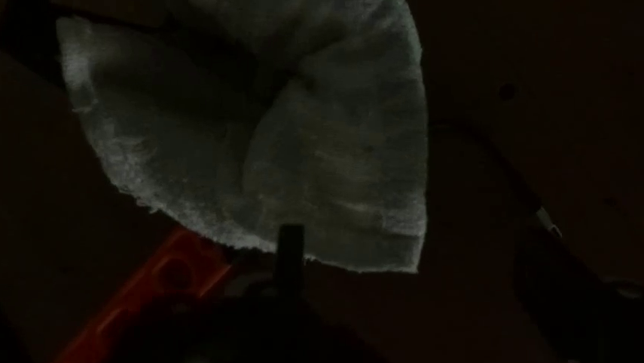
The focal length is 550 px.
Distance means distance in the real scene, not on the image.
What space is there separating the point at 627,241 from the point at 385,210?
0.19 meters

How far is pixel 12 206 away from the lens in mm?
384

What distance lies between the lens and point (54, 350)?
0.39 meters

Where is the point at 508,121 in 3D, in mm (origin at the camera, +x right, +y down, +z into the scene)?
(101, -32, 301)

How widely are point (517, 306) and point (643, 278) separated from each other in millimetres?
66

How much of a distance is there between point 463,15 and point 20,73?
287mm

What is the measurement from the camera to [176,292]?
34.6cm

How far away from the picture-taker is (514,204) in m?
0.31

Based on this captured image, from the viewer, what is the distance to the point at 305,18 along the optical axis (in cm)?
17.1

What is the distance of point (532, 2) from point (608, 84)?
0.06m

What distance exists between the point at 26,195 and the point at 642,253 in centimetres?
38.4

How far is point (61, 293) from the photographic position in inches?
15.14

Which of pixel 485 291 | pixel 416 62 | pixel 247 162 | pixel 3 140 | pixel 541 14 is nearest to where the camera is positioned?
pixel 416 62

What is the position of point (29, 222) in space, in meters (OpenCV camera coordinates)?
(-0.204, 0.028, 0.382)

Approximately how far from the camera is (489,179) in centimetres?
30.8

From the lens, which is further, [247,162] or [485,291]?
[485,291]

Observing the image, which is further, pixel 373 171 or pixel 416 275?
pixel 416 275

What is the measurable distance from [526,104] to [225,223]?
18.5cm

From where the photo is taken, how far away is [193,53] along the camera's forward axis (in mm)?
211

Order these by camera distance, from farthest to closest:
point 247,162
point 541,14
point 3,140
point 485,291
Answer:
1. point 3,140
2. point 485,291
3. point 541,14
4. point 247,162

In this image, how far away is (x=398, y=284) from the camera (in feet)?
1.08

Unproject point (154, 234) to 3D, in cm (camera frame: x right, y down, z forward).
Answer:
(-11.0, 3.5, 36.0)

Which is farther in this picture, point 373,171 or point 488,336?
point 488,336
